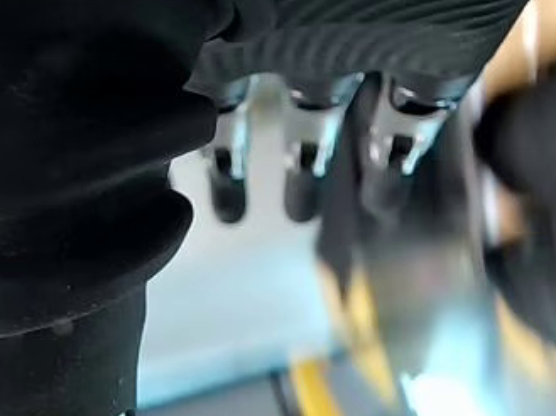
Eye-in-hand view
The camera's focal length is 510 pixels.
Comparing the surface at <223, 156> and the surface at <22, 88>, the more distant object is the surface at <223, 156>.
Of the surface at <2, 129> and the surface at <465, 10>, the one farther from the camera is the surface at <465, 10>.
The distance separating the surface at <223, 156> and the surface at <279, 14> is roughly 9.4 cm.
The picture puts the surface at <232, 181> at a depth of 18.7 cm.
From the viewpoint of this photo, the surface at <183, 139> is 7.1 cm away.
